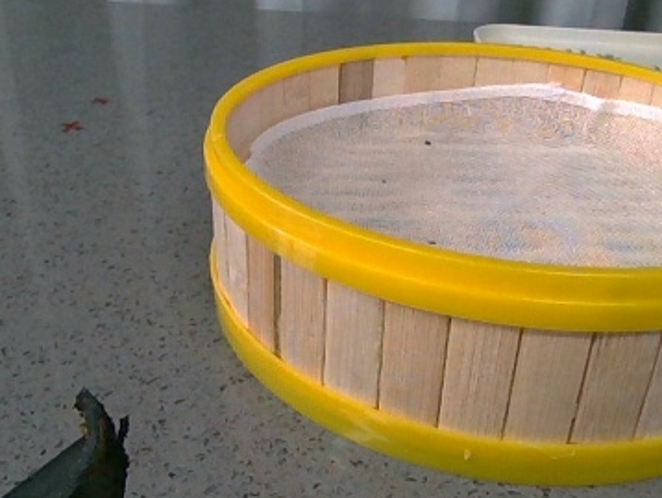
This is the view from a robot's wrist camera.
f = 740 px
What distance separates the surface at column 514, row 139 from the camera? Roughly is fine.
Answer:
roughly 0.35 metres
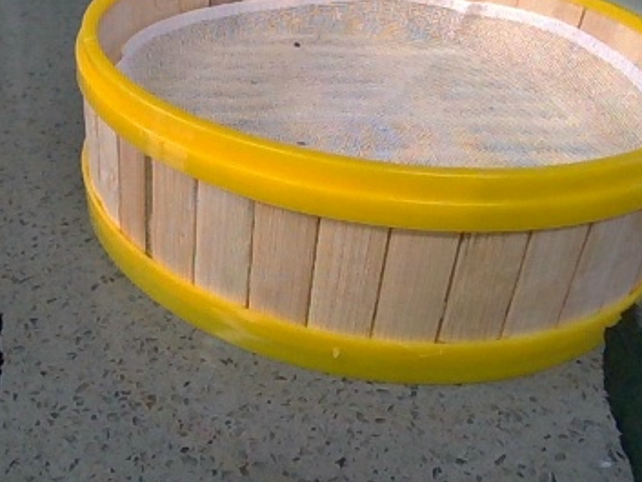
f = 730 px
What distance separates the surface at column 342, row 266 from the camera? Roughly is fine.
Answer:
roughly 0.19 metres
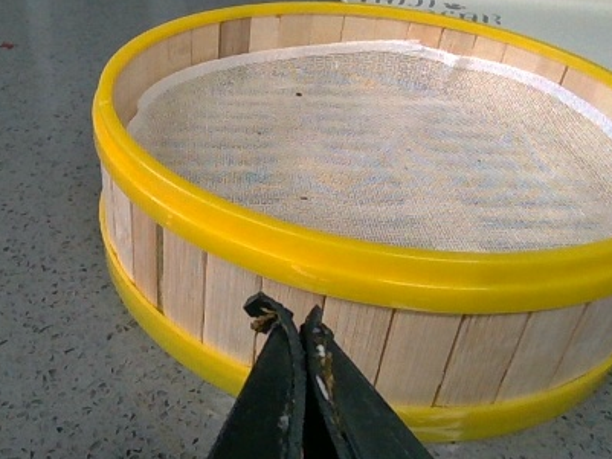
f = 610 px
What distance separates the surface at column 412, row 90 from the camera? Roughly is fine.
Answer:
roughly 0.33 metres
